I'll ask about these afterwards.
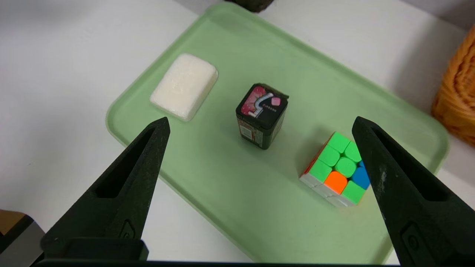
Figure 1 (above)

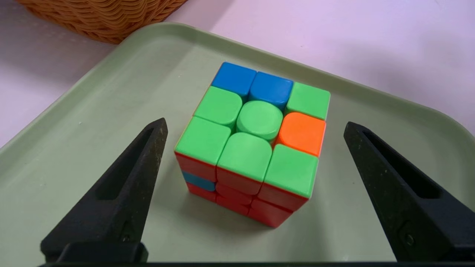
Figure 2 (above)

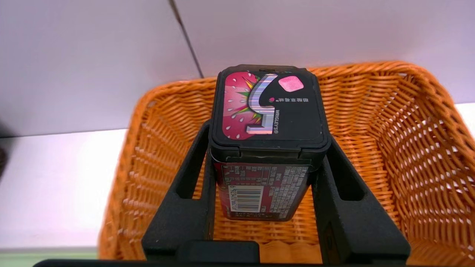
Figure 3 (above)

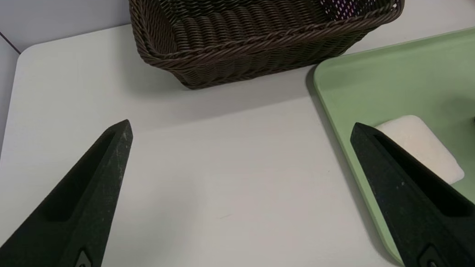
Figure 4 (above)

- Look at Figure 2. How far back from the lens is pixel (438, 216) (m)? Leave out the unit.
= 0.068
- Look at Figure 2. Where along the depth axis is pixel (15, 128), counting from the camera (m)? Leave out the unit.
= 0.162
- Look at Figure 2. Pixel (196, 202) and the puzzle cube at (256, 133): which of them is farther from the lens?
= pixel (196, 202)
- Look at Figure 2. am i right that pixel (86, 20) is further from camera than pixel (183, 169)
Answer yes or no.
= Yes
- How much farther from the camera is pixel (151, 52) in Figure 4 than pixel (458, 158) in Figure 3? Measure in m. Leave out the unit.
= 0.128
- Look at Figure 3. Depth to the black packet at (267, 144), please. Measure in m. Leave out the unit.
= 0.078
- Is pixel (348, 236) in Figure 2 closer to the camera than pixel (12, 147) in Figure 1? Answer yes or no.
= Yes
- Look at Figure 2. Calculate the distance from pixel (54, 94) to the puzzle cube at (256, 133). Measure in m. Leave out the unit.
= 0.169
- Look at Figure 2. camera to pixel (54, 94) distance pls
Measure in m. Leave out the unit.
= 0.178
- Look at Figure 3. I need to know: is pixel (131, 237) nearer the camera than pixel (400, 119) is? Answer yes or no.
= Yes
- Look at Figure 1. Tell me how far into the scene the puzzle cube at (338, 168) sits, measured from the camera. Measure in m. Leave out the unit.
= 0.241
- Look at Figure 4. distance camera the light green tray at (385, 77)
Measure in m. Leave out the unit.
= 0.404
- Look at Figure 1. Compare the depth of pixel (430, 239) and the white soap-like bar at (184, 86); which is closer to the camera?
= pixel (430, 239)
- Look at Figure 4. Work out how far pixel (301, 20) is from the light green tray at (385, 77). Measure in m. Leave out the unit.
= 0.146
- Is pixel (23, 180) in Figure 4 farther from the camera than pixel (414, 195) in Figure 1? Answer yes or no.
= Yes
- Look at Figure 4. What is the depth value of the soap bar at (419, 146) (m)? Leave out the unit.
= 0.324
